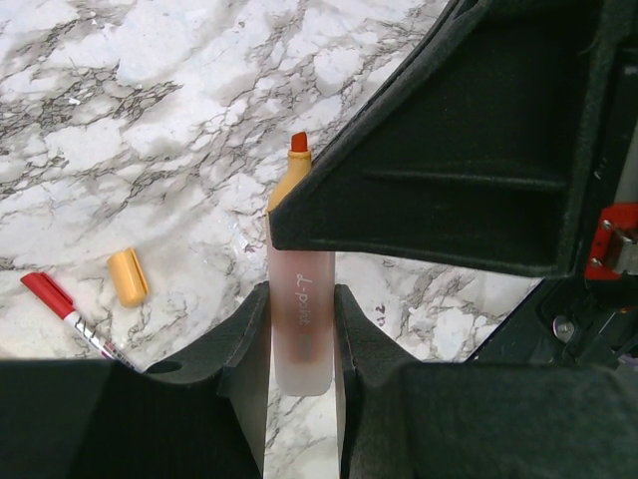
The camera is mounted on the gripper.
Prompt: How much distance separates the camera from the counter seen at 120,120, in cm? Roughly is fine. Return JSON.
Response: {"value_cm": 34}

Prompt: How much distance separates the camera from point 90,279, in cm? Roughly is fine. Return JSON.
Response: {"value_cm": 30}

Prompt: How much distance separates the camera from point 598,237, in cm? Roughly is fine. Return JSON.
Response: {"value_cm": 9}

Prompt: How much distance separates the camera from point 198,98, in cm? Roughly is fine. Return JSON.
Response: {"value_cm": 37}

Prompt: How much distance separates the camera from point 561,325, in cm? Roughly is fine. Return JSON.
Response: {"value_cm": 43}

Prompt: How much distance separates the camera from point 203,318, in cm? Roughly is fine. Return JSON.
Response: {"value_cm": 32}

